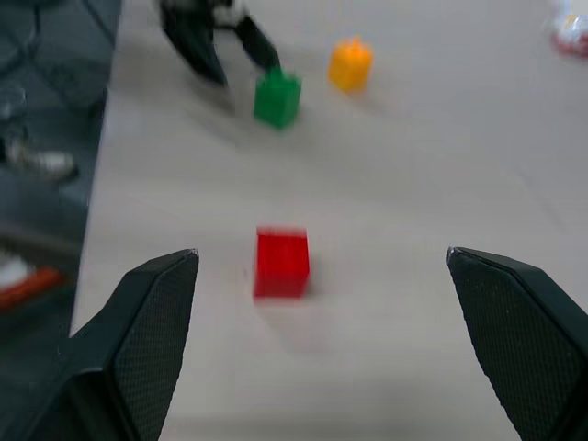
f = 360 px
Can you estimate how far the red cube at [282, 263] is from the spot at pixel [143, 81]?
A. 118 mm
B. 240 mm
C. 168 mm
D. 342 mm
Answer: B. 240 mm
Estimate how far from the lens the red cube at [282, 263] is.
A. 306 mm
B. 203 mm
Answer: B. 203 mm
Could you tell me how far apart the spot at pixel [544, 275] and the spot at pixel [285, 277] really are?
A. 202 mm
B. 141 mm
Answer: B. 141 mm
